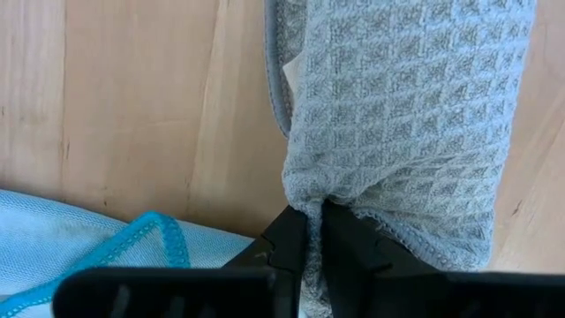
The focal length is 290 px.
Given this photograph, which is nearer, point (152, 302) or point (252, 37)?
point (152, 302)

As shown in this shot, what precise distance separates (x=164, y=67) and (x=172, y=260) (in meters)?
0.068

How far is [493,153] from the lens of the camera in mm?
88

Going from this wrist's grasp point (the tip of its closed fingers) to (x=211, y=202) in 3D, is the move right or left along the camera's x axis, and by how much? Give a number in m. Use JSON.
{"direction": "left", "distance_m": 0.038}

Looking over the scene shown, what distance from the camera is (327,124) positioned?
0.086 meters

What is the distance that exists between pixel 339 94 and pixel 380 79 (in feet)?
0.040

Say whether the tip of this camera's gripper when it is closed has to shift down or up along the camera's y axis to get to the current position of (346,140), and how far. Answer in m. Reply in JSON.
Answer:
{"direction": "up", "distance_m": 0.025}

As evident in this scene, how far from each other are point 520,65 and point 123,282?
11.1cm

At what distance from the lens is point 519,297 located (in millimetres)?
35

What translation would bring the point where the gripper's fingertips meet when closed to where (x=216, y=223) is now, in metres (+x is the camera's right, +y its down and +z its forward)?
(-0.037, 0.005, 0.002)

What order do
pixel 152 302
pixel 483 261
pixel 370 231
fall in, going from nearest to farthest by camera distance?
pixel 152 302, pixel 370 231, pixel 483 261

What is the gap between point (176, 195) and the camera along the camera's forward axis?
107 mm

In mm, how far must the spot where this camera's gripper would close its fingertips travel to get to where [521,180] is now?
88

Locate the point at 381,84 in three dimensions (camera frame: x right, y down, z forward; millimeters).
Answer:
(28, -22, 82)

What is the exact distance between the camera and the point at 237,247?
107mm

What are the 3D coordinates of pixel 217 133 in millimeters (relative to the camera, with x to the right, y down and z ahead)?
(-24, -10, 102)

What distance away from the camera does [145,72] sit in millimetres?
95

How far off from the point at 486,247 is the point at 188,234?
104 millimetres

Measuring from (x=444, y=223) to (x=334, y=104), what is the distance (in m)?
0.054

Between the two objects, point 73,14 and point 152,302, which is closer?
point 152,302

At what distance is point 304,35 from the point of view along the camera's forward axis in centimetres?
9.0

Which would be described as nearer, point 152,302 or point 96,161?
point 152,302

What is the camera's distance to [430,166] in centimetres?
8.9

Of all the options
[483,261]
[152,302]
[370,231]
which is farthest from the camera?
[483,261]

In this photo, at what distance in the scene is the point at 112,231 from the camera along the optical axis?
4.21 inches

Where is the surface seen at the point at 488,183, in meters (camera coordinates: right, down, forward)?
(0.066, 0.007, 0.091)
